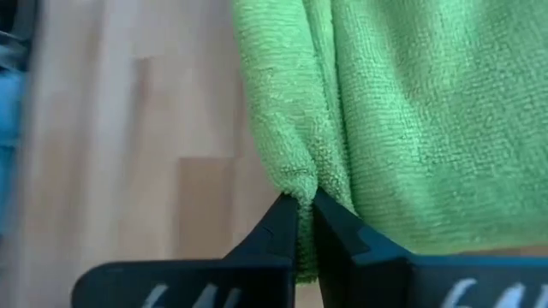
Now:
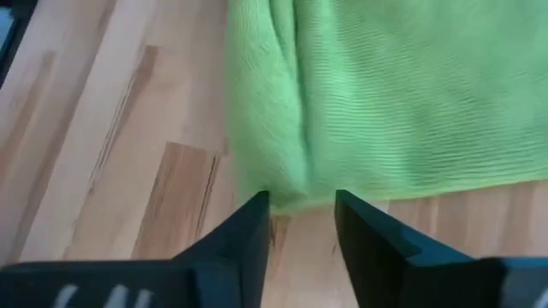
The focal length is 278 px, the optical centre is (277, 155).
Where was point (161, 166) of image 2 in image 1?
[178, 184]
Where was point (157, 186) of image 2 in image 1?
[178, 206]
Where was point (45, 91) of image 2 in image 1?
[62, 132]
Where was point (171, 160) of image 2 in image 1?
[186, 175]
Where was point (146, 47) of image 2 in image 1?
[139, 61]
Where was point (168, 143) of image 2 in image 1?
[180, 159]
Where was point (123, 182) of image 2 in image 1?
[146, 208]
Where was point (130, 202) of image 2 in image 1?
[156, 228]
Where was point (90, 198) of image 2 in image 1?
[120, 230]
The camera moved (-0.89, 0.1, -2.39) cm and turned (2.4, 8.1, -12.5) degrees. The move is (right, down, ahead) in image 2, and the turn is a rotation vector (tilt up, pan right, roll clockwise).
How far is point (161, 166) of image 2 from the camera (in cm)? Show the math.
Same point in image 1: (178, 184)
Lens distortion: small
With the camera's turn undone = (178, 184) rotated by (-2.4, -8.1, 12.5) degrees = (125, 170)
Disparity in x = 125 - 161 = -36 px
Pixels from centre = 125 - 277 = -152 px
Depth = (focal length * move right - pixels from centre * move ahead) / disparity = (278 * (-0.89) - (-152) * (-2.39)) / (-36) = (-247.42 - 363.28) / (-36) = -610.7 / (-36) = 17.0 cm
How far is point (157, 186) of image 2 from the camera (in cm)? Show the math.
Same point in image 1: (178, 206)
Lens distortion: small
With the camera's turn undone = (178, 206) rotated by (-2.4, -8.1, 12.5) degrees = (119, 193)
Disparity in x = 119 - 157 = -38 px
Pixels from centre = 119 - 277 = -158 px
Depth = (focal length * move right - pixels from centre * move ahead) / disparity = (278 * (-0.89) - (-158) * (-2.39)) / (-38) = (-247.42 - 377.62) / (-38) = -625.04 / (-38) = 16.4 cm
